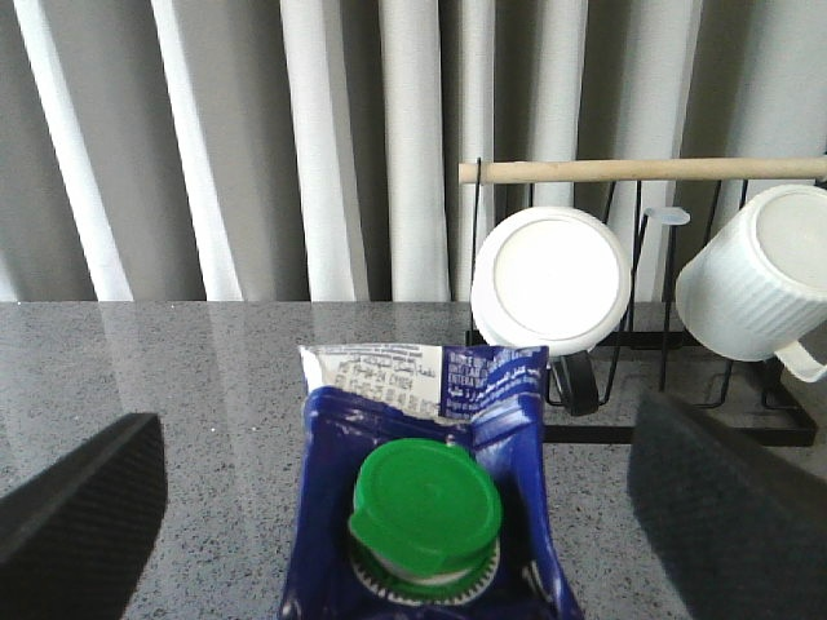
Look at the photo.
the cup at column 751, row 293 depth value: 0.36 meters
hand lateral shift for the cup at column 751, row 293: right: 0.19 meters
